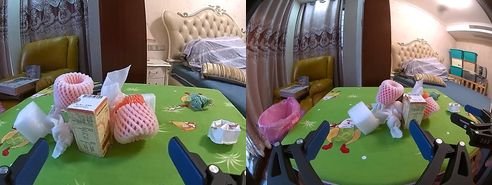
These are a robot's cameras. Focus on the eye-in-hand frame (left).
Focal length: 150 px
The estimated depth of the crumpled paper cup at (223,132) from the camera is 21.2 cm.
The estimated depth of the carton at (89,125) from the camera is 22.1 cm.
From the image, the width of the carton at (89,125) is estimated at 6.6 cm.
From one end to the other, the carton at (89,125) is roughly 11.1 cm.
